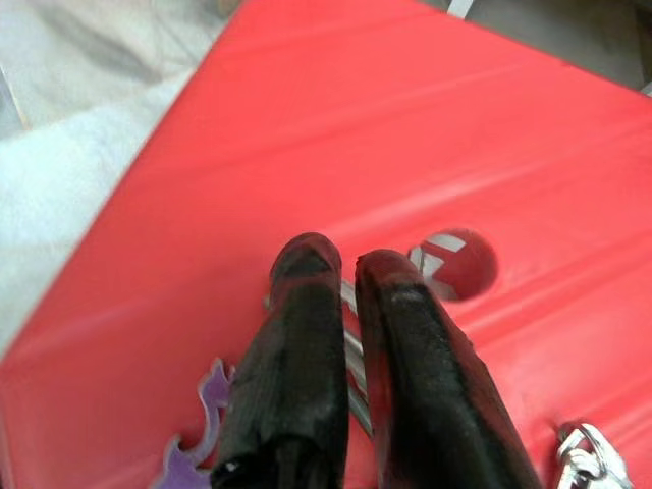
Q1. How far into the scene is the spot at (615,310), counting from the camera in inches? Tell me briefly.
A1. 5.8 inches or so.

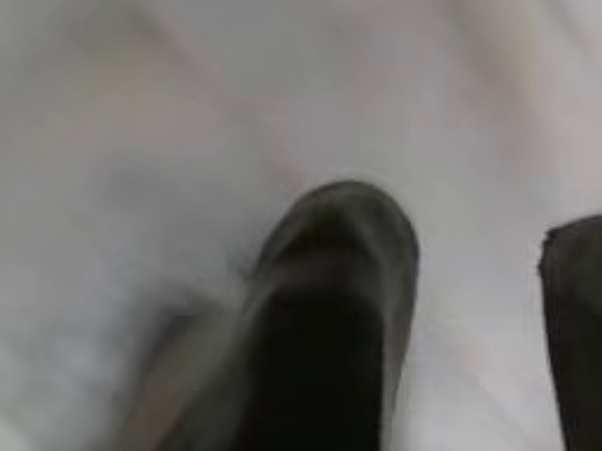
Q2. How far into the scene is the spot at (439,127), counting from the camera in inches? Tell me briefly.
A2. 25.0 inches or so.

